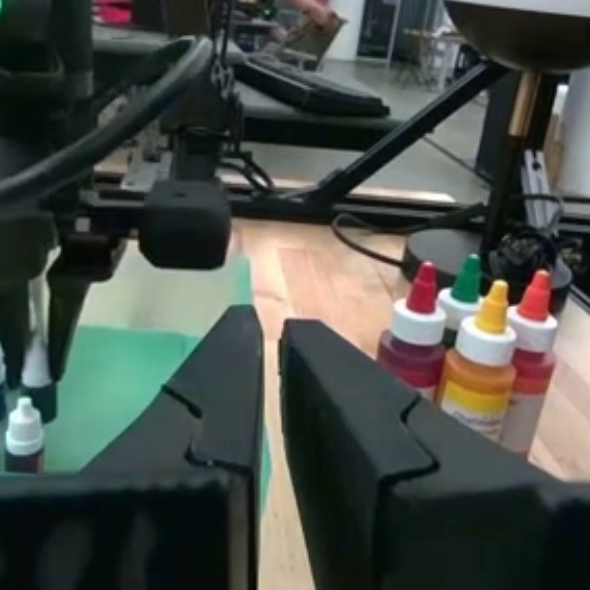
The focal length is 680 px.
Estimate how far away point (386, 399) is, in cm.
7.4
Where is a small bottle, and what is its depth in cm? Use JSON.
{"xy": [411, 351], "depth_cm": 36.4}
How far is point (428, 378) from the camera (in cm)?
36.6
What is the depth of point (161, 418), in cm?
6.7
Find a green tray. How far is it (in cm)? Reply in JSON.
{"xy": [153, 309], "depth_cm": 59.4}
